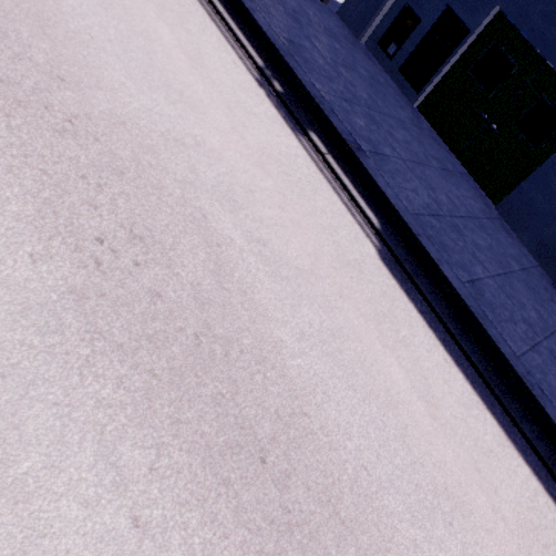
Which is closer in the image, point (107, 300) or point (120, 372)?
point (120, 372)

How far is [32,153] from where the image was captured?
4.02 meters

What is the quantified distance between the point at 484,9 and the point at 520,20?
0.79 metres

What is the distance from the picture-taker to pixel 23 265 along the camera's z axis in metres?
3.32

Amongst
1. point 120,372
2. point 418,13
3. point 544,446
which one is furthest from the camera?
point 418,13

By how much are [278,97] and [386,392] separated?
4861 mm

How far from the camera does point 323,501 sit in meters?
3.27

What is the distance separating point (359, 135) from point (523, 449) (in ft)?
16.9

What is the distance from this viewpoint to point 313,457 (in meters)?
3.48

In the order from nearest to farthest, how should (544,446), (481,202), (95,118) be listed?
1. (95,118)
2. (544,446)
3. (481,202)

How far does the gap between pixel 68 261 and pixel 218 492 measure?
5.96 feet

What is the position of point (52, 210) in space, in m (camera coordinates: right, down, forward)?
(-1.52, -0.43, 3.75)

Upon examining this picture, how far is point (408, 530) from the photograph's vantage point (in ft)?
11.4

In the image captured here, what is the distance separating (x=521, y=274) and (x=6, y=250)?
7831mm

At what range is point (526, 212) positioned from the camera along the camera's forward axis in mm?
9608

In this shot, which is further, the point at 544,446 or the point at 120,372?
the point at 544,446

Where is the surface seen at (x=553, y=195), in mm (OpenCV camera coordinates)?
(5458, -1617, 9231)

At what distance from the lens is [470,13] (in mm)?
10202

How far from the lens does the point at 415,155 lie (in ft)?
29.4

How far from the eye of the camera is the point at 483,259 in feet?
25.0

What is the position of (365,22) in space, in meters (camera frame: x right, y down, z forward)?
(2.08, -5.67, 11.67)

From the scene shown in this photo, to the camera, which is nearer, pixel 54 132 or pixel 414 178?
pixel 54 132

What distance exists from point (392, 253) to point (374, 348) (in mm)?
1954
